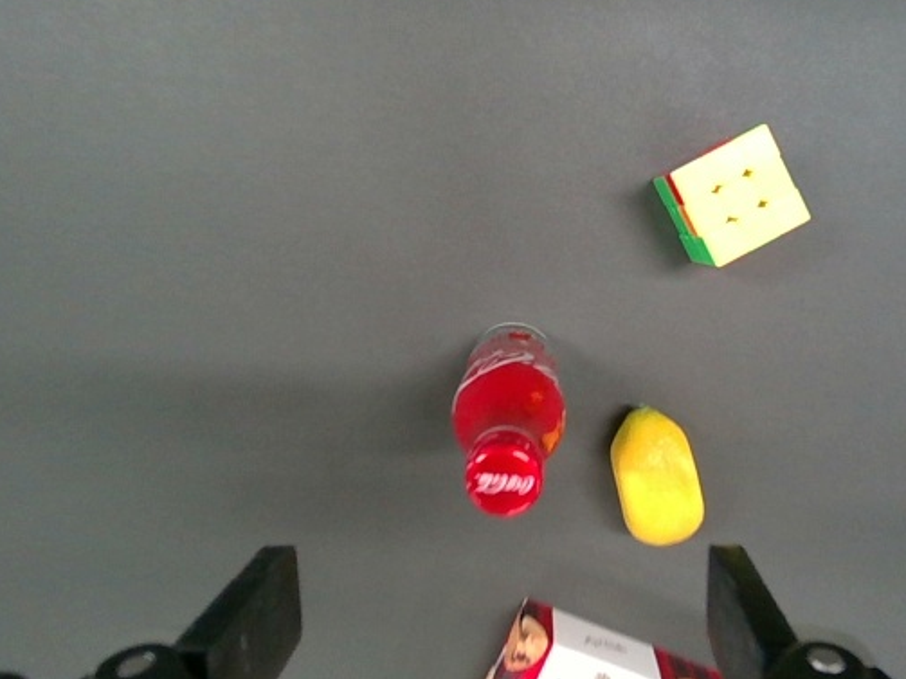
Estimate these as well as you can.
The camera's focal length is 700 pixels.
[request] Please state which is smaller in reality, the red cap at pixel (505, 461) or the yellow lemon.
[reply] The red cap
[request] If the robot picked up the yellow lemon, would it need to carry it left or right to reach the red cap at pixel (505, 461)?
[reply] Left
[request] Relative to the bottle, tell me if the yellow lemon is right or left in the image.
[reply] Right
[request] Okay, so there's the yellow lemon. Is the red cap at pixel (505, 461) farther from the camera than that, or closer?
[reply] Closer
